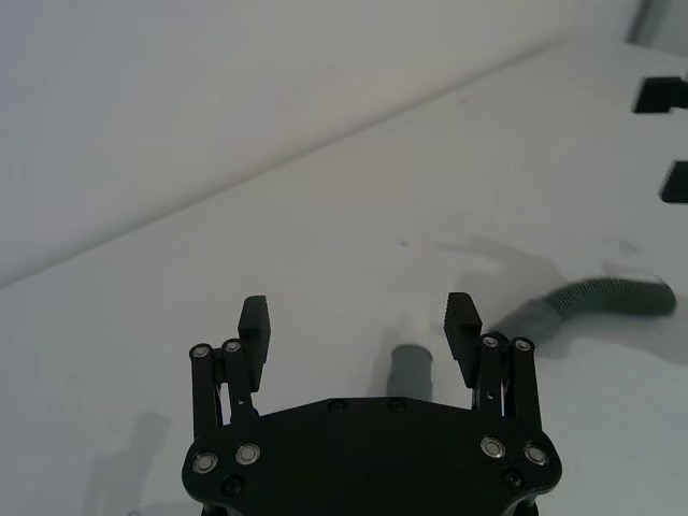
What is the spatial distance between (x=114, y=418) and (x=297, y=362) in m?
0.103

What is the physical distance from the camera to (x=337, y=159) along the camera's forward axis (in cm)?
43.0

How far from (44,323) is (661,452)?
15.02 inches

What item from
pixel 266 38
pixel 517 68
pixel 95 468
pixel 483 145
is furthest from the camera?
pixel 517 68

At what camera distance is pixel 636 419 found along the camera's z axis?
0.257 m

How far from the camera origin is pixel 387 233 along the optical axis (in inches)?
14.02

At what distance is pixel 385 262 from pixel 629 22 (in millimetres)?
770

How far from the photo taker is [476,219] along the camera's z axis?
384mm

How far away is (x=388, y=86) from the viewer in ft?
1.516

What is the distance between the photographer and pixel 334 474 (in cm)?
8.9

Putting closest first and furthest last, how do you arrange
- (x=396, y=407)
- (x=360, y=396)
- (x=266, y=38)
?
1. (x=396, y=407)
2. (x=360, y=396)
3. (x=266, y=38)

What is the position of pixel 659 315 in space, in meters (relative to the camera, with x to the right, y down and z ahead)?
(0.240, 0.042, 0.317)

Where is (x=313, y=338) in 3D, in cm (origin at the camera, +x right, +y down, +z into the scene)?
(-1.9, 5.1, 27.5)

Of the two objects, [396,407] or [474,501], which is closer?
[474,501]

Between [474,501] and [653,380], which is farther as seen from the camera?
[653,380]

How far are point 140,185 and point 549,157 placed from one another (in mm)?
419

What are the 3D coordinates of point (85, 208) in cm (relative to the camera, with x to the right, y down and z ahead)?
(-19.1, -3.8, 31.1)

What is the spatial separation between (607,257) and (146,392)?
0.369 metres

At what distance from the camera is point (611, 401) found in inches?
10.41

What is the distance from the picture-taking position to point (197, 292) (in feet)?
0.956

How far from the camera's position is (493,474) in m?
0.089

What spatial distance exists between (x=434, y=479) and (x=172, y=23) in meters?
0.309
